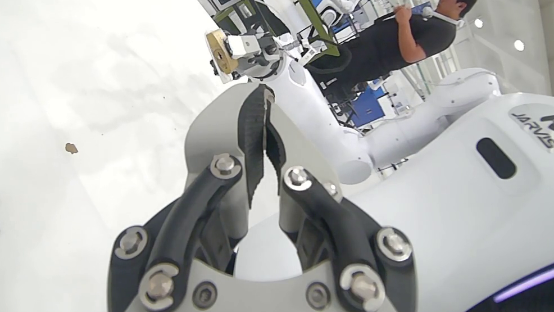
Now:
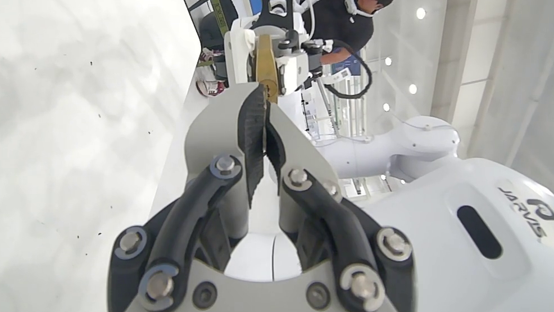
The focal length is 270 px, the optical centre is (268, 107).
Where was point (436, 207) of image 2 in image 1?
[458, 147]
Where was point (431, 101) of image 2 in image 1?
[546, 53]
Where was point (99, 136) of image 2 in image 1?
[177, 140]
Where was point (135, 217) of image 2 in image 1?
hidden
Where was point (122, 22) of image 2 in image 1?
[180, 65]
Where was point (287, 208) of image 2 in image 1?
on the gripper
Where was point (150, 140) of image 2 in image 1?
hidden
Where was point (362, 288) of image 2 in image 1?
on the gripper
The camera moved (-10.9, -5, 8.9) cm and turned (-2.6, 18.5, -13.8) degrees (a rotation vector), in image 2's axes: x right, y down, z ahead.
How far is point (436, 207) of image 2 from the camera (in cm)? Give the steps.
In image 1: (458, 147)
Lens distortion: too large to triangulate
Estimated depth ≈ 35.9 cm
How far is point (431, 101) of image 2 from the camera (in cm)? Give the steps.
In image 1: (546, 53)
Lens distortion: too large to triangulate
Estimated depth ≈ 505.6 cm
